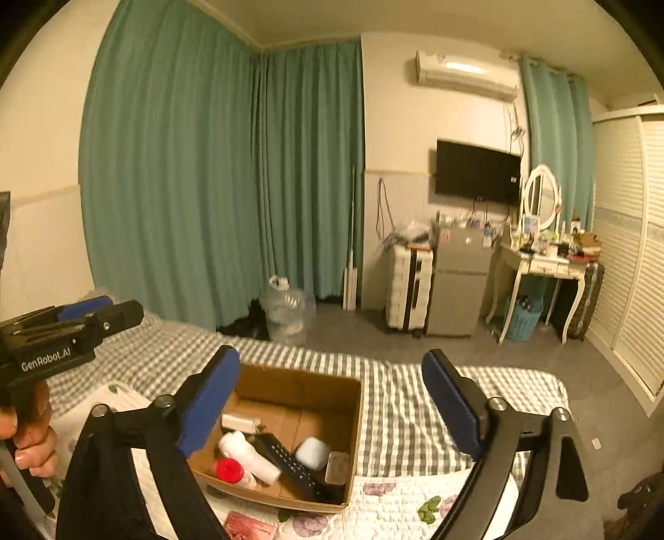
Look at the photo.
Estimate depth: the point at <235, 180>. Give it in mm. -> 1770 mm
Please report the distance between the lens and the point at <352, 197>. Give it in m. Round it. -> 2.03 m
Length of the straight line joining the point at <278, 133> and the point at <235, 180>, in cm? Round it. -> 60 cm
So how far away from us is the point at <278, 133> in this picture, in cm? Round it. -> 194 cm
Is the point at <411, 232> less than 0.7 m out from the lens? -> no
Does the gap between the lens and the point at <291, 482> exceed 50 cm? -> no
